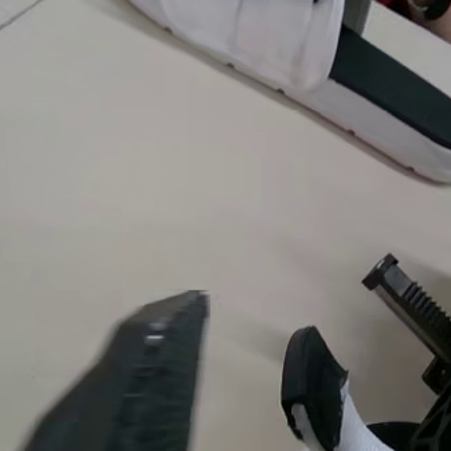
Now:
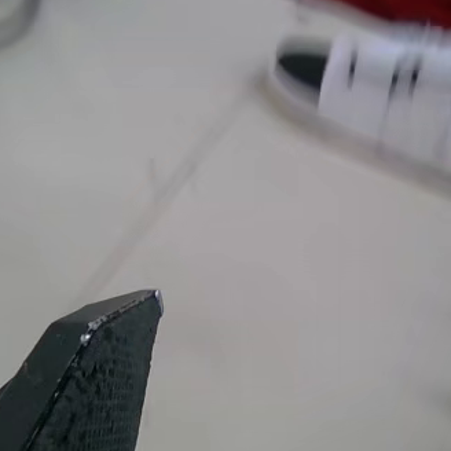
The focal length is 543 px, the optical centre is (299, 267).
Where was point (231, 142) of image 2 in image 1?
[40, 17]
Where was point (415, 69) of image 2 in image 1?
out of view
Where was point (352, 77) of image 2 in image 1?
out of view
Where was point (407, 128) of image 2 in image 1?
[262, 31]
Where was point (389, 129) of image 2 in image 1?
[242, 30]
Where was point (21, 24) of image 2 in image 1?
out of view
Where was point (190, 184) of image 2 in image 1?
out of view
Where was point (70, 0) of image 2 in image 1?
out of view
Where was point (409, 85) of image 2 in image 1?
out of view
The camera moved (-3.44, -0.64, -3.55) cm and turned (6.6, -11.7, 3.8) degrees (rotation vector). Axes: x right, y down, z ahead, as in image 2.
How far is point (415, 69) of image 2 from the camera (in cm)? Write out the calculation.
In image 1: out of view, so can't triangulate
Depth by eye ~ 32.9 cm
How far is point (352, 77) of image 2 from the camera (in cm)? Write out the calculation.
In image 1: out of view, so can't triangulate
Depth by eye ~ 33.6 cm
